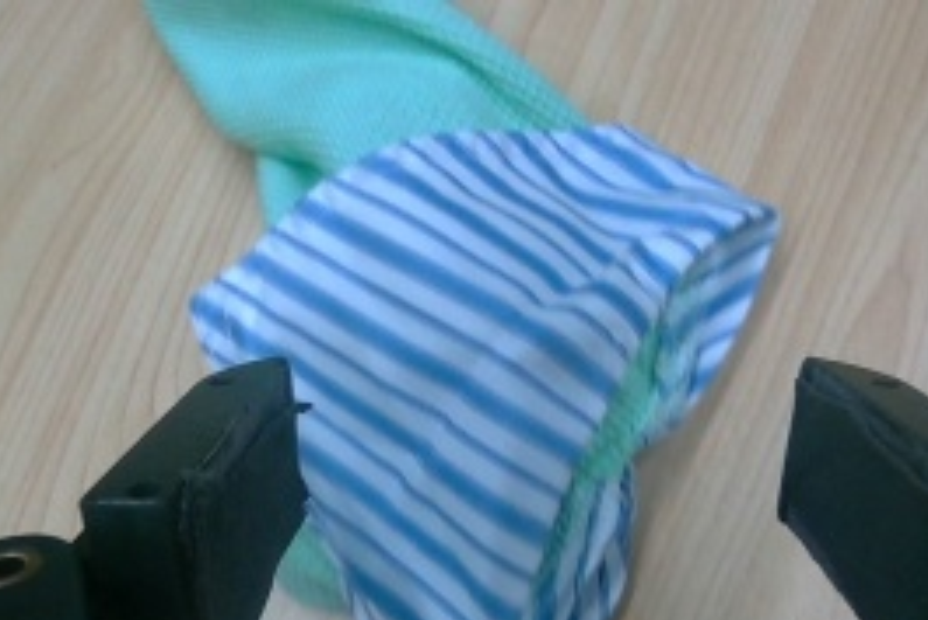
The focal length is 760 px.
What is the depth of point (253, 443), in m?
0.09
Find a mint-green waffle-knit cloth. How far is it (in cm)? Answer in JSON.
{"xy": [323, 78], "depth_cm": 20.1}
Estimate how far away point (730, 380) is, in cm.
17.1
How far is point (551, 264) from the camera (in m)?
0.17
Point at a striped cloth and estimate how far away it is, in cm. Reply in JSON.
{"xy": [495, 288], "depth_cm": 16.8}
